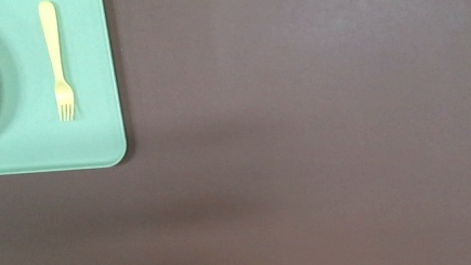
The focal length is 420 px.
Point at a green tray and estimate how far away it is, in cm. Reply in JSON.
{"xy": [25, 138], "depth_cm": 61.1}
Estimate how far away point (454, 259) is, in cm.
64.0
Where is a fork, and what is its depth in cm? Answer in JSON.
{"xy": [47, 11], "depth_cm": 55.4}
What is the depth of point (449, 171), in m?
0.601
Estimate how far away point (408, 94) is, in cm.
57.2
